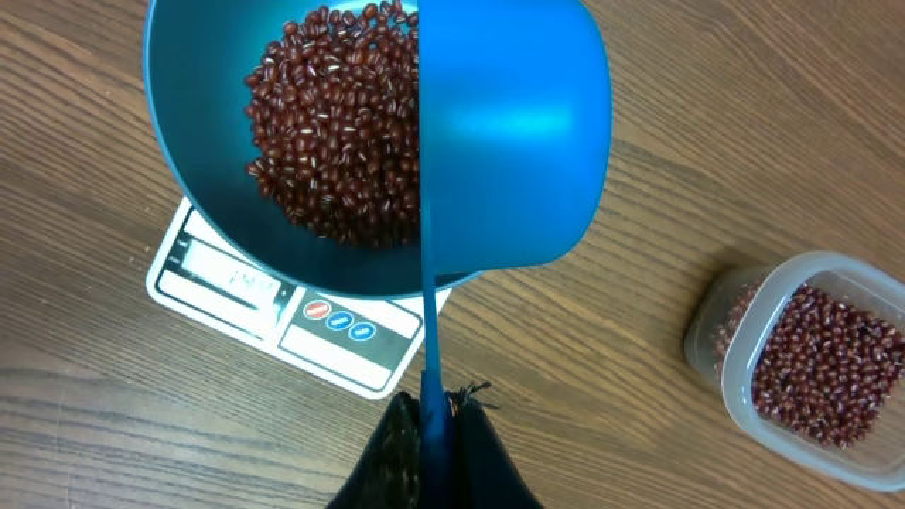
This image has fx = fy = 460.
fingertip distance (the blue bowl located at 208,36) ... 0.18 m
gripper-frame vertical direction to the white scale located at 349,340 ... down
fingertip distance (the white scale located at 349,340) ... 0.18 m
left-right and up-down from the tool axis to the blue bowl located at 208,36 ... left 0.10 m, up 0.07 m
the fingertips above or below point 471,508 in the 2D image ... above
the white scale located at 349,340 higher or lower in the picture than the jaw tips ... higher
